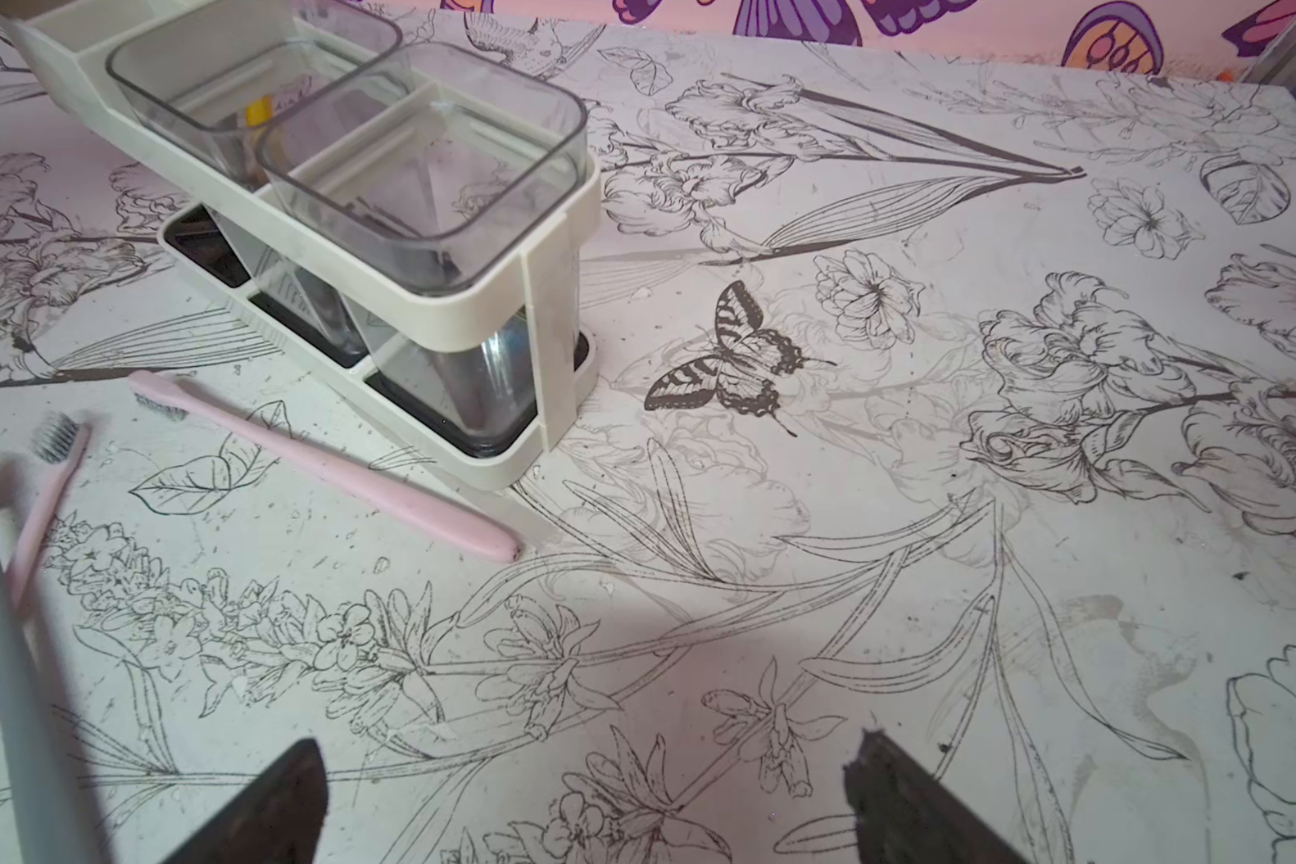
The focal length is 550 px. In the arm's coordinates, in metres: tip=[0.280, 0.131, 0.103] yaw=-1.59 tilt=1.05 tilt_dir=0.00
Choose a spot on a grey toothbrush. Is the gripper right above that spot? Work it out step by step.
Grey toothbrush: at (62, 862)
Going straight down, the gripper lands at: (595, 807)
Gap right in the image: about -0.159 m
Gap up in the image: about -0.015 m
Image right, in the arm's axes = (cos(yaw), sin(yaw)) = (cos(-1.59), sin(-1.59)) = (-0.019, -1.000)
Image up, in the arm's axes = (-sin(yaw), cos(yaw)) = (1.000, -0.019)
Move = gap right * image right + gap up * image up = -0.159 * (-0.019, -1.000) + (-0.015) * (1.000, -0.019) = (-0.012, 0.159) m
Goal = tip + move = (0.280, 0.131) + (-0.012, 0.159) = (0.268, 0.290) m
Distance to move = sqrt((-0.012)^2 + 0.159^2) = 0.159 m
Lined up (within 0.02 m)? 0.159 >= 0.02, so no
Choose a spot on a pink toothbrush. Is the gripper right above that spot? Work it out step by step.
Pink toothbrush: at (439, 517)
Going straight down, the gripper lands at: (595, 807)
Gap right in the image: about -0.060 m
Gap up in the image: about 0.089 m
Image right, in the arm's axes = (cos(yaw), sin(yaw)) = (cos(-1.59), sin(-1.59)) = (-0.019, -1.000)
Image up, in the arm's axes = (-sin(yaw), cos(yaw)) = (1.000, -0.019)
Move = gap right * image right + gap up * image up = -0.060 * (-0.019, -1.000) + 0.089 * (1.000, -0.019) = (0.090, 0.058) m
Goal = tip + move = (0.280, 0.131) + (0.090, 0.058) = (0.370, 0.189) m
Distance to move = sqrt(0.090^2 + 0.058^2) = 0.107 m
Lined up (within 0.02 m)? 0.107 >= 0.02, so no
